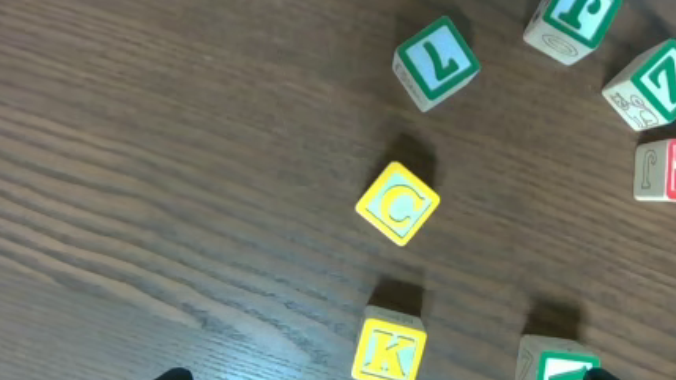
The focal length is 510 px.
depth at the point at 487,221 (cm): 26.6
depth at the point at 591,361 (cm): 23.1
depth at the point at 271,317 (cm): 27.0
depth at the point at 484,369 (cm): 26.4
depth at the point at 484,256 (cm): 26.6
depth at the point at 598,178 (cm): 26.4
